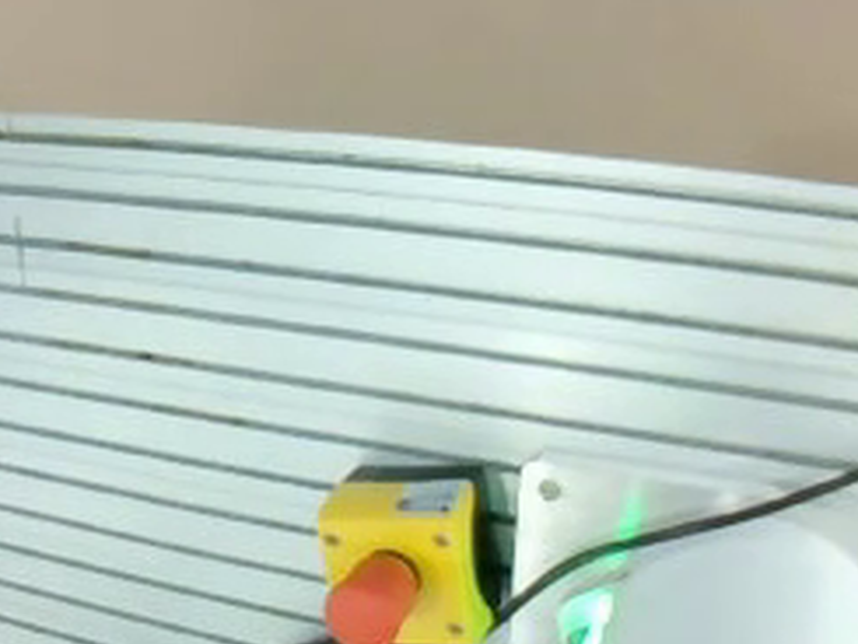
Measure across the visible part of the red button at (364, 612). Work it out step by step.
Physical size ≈ 4.7 cm
Edge pixels: (338, 639), (410, 567)
Size in pixels = sqrt((410 - 338)^2 + (639 - 567)^2) = 102 px
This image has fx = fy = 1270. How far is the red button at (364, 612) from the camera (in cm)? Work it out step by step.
Depth = focal length * physical size / size in pixels = 1270 * 4.7 / 102 = 58.5 cm
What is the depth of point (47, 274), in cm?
70.2
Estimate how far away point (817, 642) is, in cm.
51.1
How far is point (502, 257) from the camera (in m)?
0.58
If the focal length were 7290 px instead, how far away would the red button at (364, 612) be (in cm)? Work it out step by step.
Depth = focal length * physical size / size in pixels = 7290 * 4.7 / 102 = 335.9 cm
